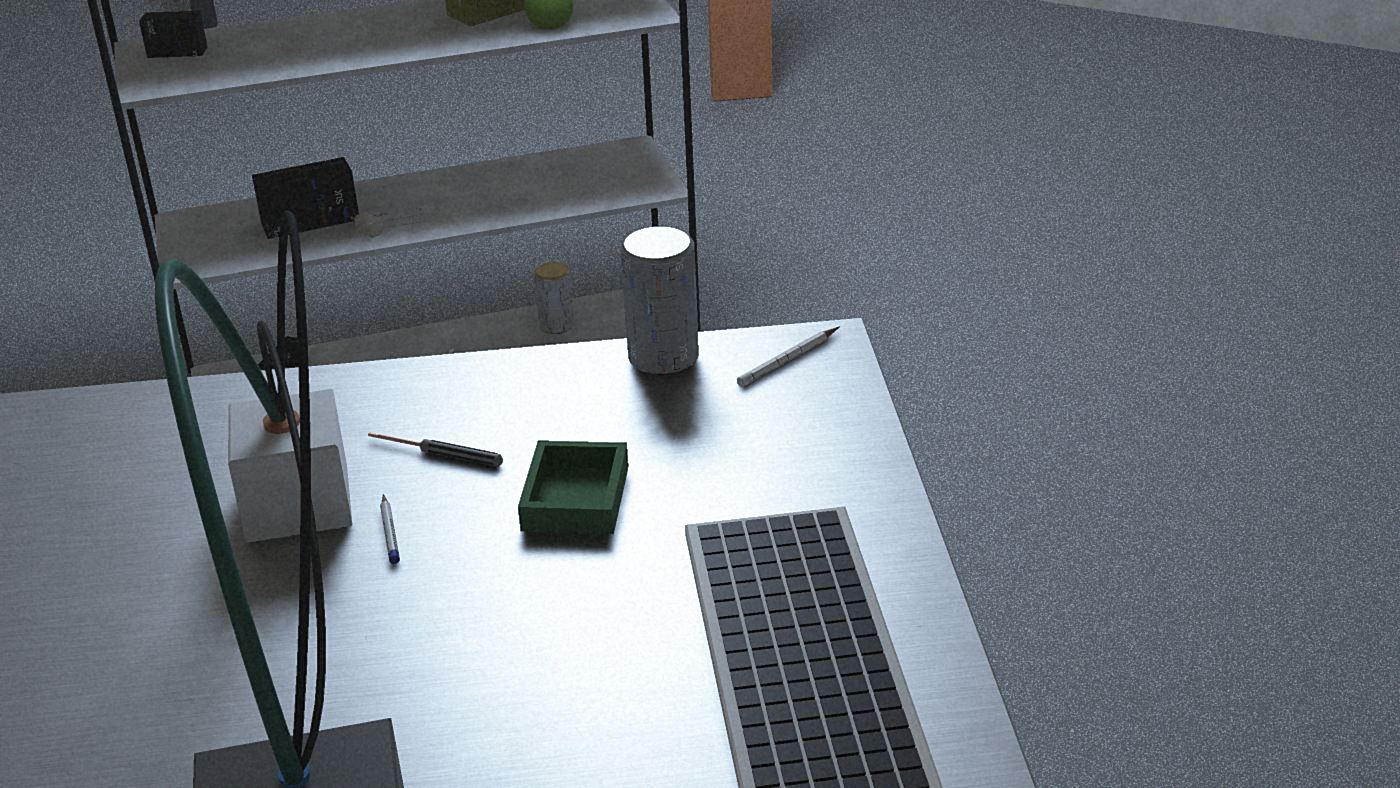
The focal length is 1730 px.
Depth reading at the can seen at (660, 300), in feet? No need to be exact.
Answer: 5
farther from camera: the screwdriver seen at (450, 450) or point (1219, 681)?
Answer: point (1219, 681)
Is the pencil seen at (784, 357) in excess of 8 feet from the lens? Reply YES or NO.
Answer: NO
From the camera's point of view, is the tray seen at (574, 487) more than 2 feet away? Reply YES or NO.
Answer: YES
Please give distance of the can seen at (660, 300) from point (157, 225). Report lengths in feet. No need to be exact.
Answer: 6
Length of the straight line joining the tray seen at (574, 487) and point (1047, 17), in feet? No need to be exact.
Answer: 11
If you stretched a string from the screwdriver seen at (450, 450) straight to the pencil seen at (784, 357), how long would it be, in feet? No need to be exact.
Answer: 1
